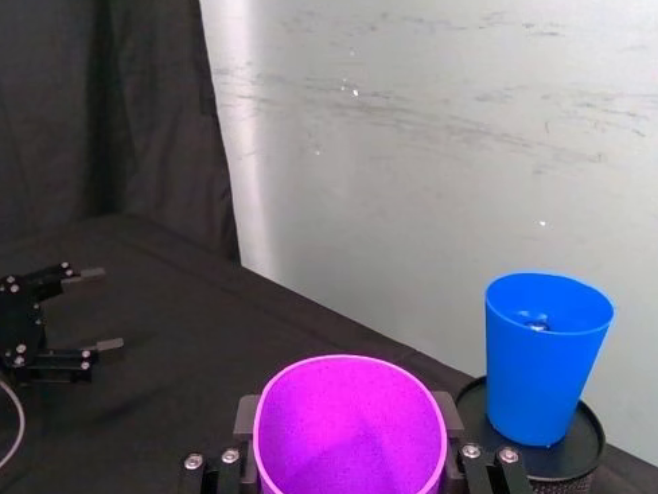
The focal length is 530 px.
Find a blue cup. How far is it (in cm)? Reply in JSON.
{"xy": [526, 300], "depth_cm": 30.9}
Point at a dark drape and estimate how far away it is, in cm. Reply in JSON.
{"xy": [45, 93], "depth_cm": 78.4}
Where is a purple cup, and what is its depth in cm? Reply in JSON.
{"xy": [350, 435], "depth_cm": 16.9}
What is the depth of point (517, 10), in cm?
63.5
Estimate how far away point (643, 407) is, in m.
0.69
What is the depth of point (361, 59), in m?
0.82
